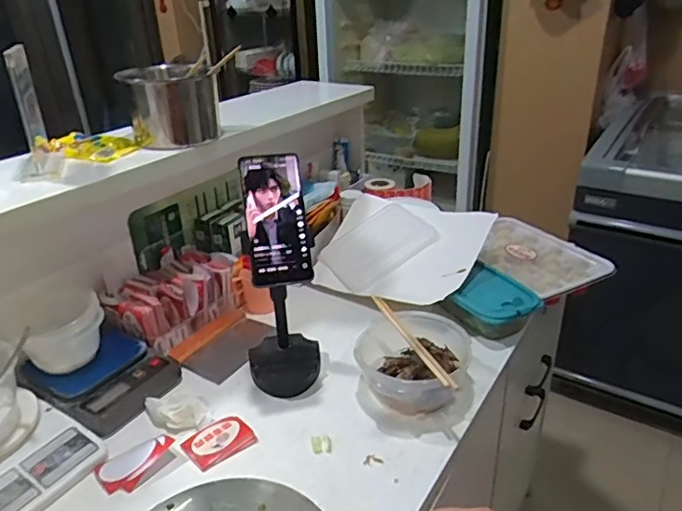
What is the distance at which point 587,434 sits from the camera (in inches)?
66.65

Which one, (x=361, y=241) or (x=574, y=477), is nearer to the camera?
(x=361, y=241)

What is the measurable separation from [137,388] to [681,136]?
217.7cm

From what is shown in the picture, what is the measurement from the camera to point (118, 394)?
0.716 m

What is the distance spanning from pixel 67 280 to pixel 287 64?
1629mm

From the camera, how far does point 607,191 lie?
59.28 inches

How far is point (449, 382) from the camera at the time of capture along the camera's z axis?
63.4cm

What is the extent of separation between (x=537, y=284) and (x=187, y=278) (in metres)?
0.614

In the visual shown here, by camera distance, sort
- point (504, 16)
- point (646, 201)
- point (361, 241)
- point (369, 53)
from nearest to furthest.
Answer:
point (361, 241)
point (646, 201)
point (504, 16)
point (369, 53)

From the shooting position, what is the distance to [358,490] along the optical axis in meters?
0.599

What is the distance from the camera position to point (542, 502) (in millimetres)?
1520

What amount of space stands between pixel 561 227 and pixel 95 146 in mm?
1964

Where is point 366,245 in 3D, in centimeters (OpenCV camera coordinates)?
(4.7, -1.8, 99.6)

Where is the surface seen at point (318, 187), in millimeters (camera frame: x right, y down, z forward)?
(-46, -141, 1120)

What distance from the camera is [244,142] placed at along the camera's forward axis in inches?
36.81

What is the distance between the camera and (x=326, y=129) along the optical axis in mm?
1290

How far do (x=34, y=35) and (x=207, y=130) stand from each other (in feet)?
5.105

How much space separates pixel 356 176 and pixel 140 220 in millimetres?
587

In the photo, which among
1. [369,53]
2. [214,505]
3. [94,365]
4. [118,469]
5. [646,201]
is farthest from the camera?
[369,53]

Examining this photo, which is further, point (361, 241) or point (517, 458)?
point (517, 458)

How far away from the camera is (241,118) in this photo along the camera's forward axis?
4.620 ft

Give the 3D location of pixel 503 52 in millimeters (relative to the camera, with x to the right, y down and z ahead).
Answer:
(534, -667, 1773)

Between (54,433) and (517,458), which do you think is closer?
(54,433)
